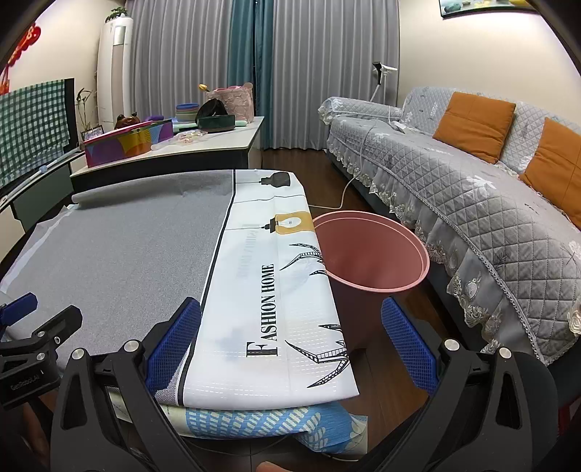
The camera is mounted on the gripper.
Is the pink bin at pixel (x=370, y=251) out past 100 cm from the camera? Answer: nope
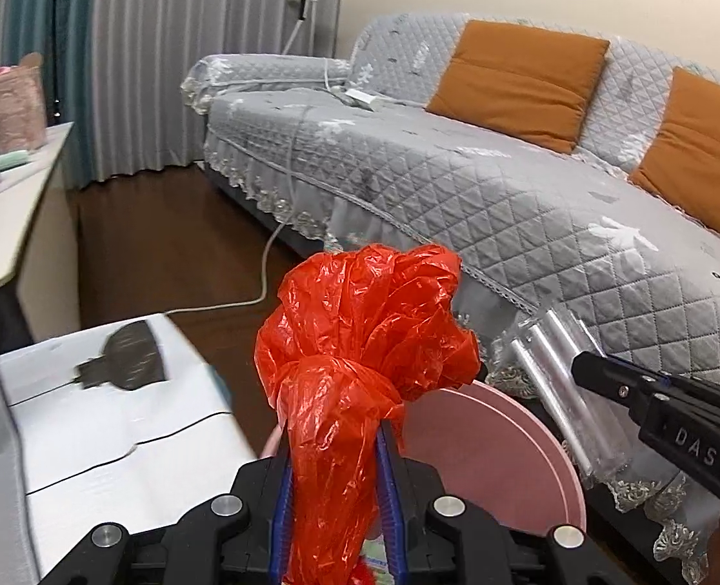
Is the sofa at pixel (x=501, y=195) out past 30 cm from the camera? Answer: yep
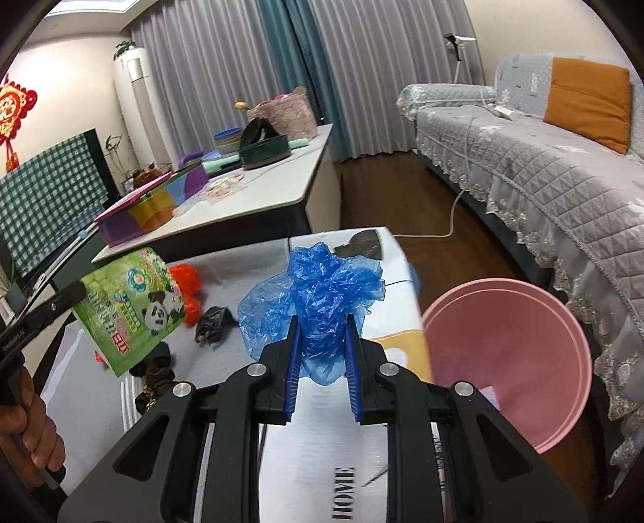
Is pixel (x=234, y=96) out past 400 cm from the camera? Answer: nope
